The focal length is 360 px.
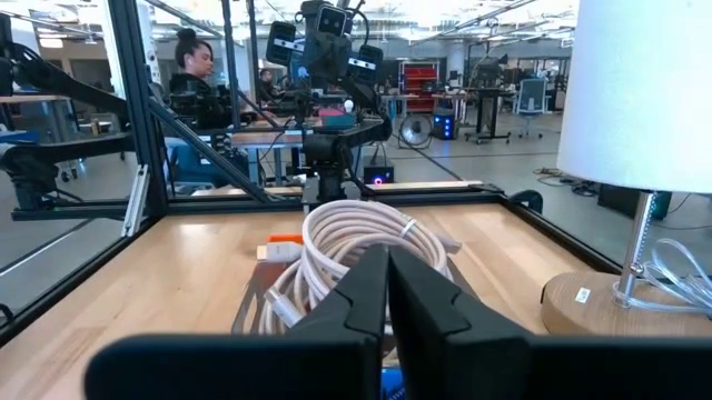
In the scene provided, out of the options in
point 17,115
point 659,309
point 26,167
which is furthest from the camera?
point 17,115

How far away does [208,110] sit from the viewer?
6.863ft

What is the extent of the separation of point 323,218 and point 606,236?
120.07 inches

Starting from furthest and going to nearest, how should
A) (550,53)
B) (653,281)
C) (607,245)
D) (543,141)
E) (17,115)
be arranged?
(543,141), (550,53), (17,115), (607,245), (653,281)

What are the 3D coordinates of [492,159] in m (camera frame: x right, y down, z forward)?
(1.796, -0.508, 4.701)

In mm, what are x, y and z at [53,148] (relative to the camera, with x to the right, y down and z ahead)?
(-597, -99, 711)

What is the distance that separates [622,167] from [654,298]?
183 mm

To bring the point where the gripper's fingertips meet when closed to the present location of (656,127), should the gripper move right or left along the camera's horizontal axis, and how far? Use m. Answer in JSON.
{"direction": "right", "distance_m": 0.211}

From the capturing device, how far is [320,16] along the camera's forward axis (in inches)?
23.18

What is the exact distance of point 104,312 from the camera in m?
0.425

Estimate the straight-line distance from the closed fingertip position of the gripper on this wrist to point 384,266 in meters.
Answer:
0.020

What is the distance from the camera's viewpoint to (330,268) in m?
0.252

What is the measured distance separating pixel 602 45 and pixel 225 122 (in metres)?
2.154

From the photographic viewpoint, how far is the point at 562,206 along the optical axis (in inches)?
130.32

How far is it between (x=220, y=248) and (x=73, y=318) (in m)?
0.215

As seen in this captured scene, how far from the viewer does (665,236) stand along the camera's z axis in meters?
2.657

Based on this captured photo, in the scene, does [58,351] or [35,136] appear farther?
[35,136]

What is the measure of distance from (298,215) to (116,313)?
376 mm

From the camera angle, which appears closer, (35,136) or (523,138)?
(35,136)

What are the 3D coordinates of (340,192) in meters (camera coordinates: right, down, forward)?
(-0.028, -0.012, 0.758)

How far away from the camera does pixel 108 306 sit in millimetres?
437

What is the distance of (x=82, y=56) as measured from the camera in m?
4.391

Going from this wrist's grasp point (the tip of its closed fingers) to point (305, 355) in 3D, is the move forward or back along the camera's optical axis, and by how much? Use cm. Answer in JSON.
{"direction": "back", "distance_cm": 7.5}

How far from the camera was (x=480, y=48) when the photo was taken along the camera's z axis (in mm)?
4748

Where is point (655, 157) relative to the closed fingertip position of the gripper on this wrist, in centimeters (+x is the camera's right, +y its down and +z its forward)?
(21.3, -4.9, 15.6)

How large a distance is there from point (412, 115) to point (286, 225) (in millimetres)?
4597

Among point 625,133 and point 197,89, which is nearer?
point 625,133
